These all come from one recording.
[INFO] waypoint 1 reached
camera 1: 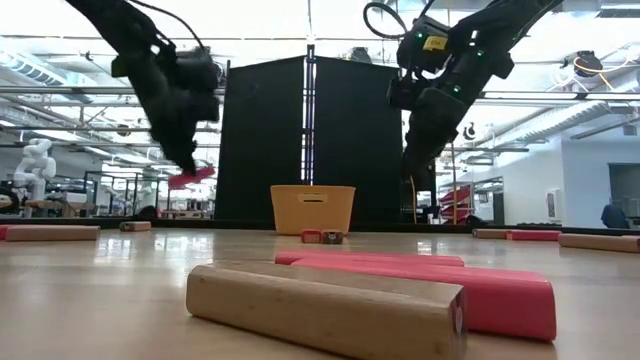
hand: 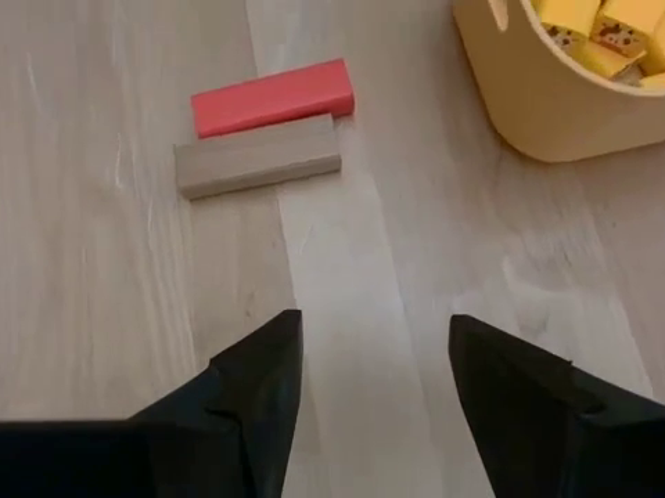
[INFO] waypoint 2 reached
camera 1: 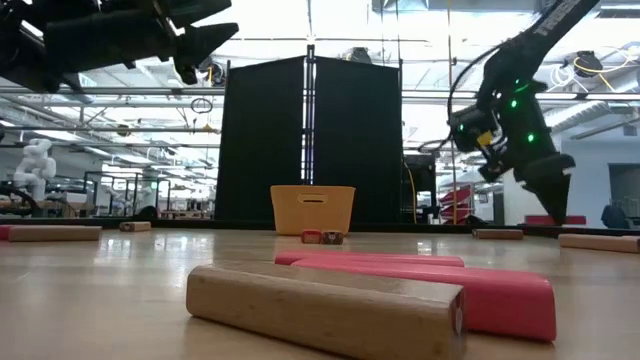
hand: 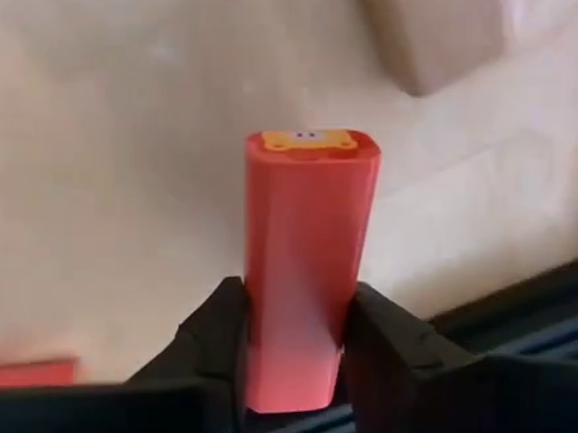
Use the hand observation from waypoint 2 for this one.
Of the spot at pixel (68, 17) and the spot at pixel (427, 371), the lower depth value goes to the spot at pixel (427, 371).
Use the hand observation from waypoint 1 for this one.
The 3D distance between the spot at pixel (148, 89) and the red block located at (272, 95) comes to 2.7 inches.
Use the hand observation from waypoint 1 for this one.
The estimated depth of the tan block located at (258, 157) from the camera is 8.3 inches.
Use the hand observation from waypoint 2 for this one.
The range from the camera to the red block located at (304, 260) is 3.3 inches.
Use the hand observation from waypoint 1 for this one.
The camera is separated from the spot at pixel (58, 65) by 9.4 inches.
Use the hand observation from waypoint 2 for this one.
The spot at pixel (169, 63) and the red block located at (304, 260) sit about 2.3 inches from each other.
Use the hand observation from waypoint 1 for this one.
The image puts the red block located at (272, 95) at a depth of 8.5 inches.
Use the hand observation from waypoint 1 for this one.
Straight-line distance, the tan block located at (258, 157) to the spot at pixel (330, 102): 1.7 inches.
